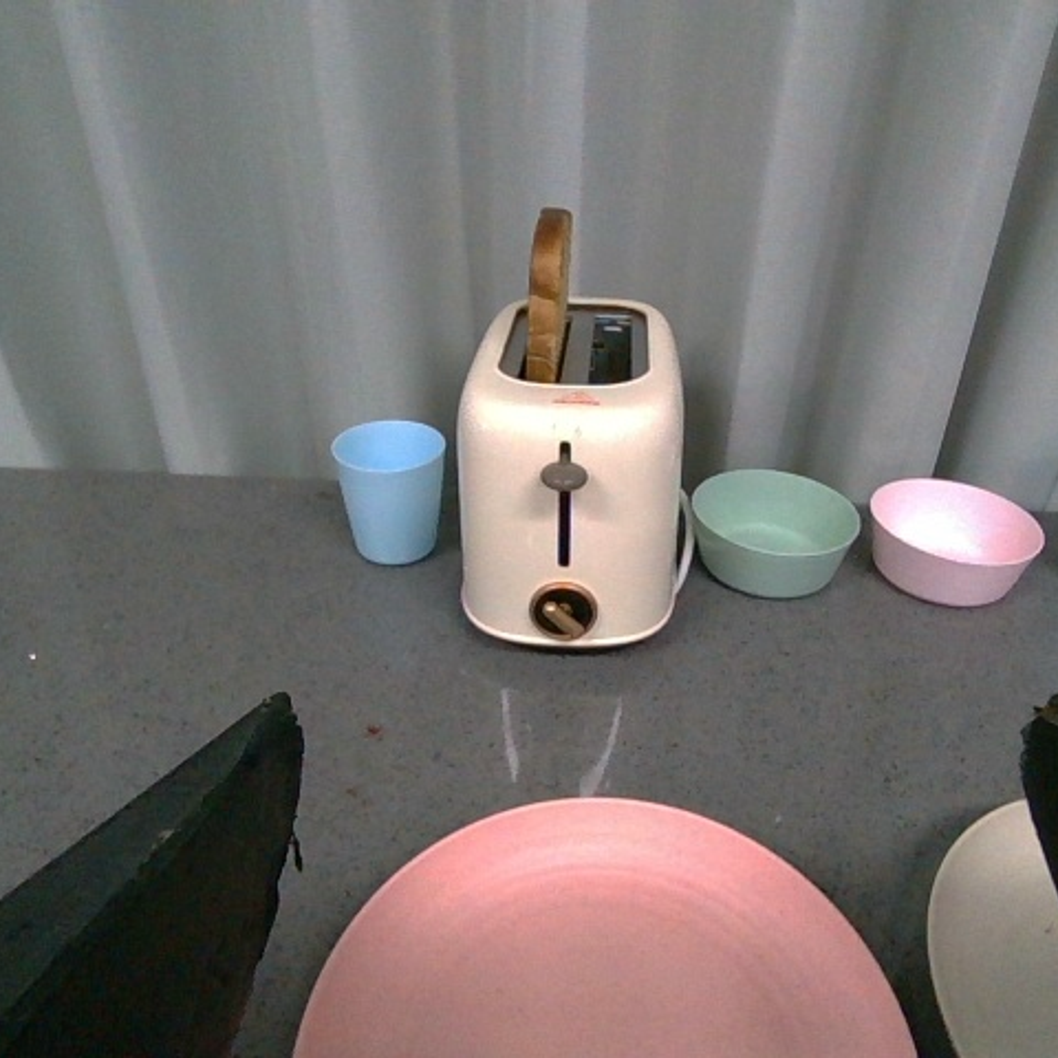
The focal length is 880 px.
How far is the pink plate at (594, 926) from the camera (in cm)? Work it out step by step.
True span ≈ 21.0 cm
Edges: (349, 927), (851, 927)
Span in pixels = 851 - 349 = 502 px
Distance from the camera = focal length * true span / span in pixels = 880 * 21.0 / 502 = 36.8 cm
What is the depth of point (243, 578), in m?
0.612
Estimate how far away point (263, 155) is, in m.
0.614
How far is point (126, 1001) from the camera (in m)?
0.067
